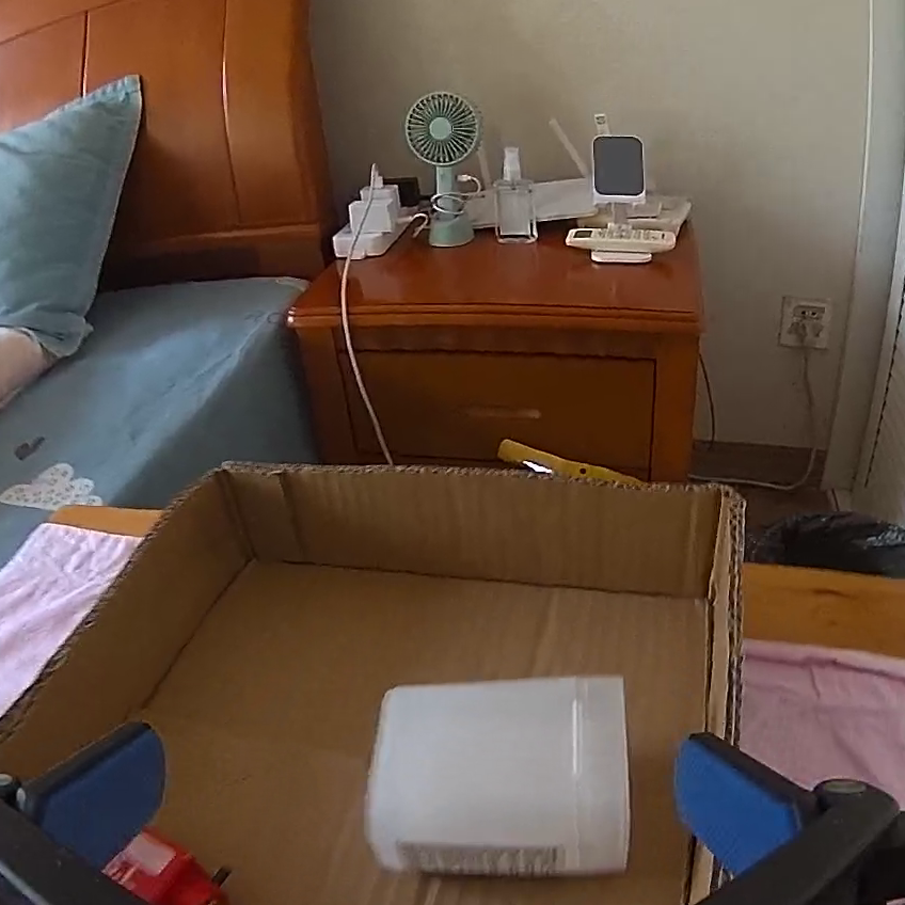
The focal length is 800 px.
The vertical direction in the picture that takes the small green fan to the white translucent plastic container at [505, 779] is down.
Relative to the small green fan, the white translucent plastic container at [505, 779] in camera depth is closer.
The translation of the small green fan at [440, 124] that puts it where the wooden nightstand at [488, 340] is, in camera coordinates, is 51 mm to the right, 318 mm down and 62 mm back.
